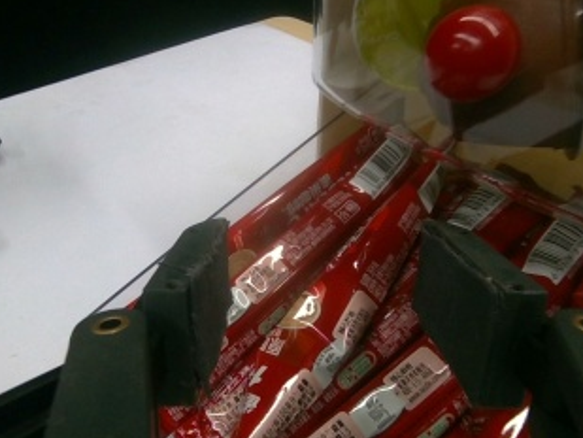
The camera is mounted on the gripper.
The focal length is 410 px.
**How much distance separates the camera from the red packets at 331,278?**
13 centimetres.

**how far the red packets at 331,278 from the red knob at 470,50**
I get 7 centimetres.

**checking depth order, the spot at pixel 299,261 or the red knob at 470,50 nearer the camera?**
The red knob at 470,50 is closer.

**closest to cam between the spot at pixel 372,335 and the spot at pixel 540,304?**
The spot at pixel 540,304 is closest.

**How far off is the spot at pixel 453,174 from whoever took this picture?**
Its depth is about 16 centimetres.

